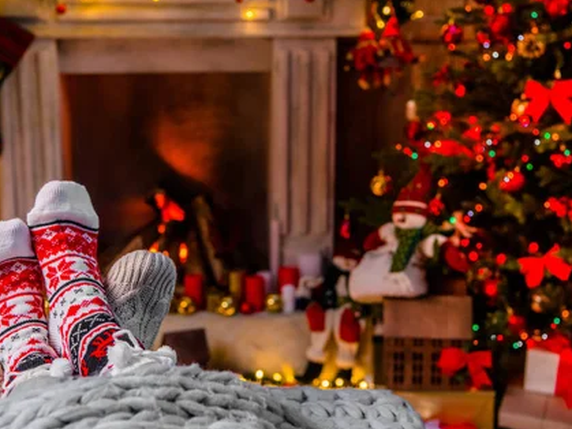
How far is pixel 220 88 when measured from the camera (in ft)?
10.3

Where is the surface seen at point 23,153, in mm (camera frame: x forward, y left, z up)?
(2948, 995, 230)

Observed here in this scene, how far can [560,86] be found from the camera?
2276 millimetres

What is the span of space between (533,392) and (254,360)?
995 millimetres

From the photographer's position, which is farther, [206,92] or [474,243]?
[206,92]

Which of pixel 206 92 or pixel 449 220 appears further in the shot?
pixel 206 92

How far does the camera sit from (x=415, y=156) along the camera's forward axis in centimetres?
258

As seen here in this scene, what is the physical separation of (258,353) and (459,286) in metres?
0.83

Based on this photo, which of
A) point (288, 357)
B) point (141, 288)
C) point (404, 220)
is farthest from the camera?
point (288, 357)

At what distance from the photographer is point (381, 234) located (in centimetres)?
263

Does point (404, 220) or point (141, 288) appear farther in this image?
point (404, 220)

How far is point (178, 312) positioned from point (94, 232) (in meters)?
1.65

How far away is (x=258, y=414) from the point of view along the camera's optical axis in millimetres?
863

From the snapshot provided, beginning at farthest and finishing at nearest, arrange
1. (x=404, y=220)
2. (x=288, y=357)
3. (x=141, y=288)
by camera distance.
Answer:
(x=288, y=357), (x=404, y=220), (x=141, y=288)

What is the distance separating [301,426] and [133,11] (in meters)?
2.26

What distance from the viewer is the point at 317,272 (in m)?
3.09

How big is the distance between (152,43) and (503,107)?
134 cm

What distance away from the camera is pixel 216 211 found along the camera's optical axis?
3204mm

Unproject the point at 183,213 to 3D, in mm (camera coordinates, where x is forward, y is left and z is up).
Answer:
(3075, 402, 3)

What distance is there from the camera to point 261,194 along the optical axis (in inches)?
129

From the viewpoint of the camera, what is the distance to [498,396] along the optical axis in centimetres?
262

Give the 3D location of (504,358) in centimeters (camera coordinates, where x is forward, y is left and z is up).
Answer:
(255, -69, -46)

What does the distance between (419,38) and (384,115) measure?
33 cm
